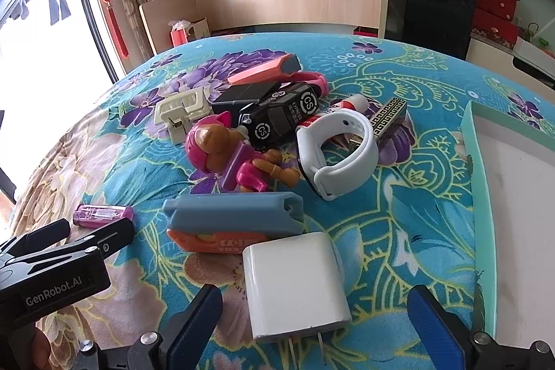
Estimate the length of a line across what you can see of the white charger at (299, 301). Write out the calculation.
Physical size ≈ 4.0 cm
Opposite edges: (249, 312), (344, 293)
Size in pixels = √((344 − 249)² + (312 − 293)²) = 97 px
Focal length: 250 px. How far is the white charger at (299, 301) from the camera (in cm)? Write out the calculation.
Depth = focal length × physical size ÷ size in pixels = 250 × 4.0 ÷ 97 = 10.3 cm
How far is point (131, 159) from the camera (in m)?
0.180
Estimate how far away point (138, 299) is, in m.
0.113
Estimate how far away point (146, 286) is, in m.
0.117
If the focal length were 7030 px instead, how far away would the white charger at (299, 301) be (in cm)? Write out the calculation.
Depth = focal length × physical size ÷ size in pixels = 7030 × 4.0 ÷ 97 = 289.9 cm
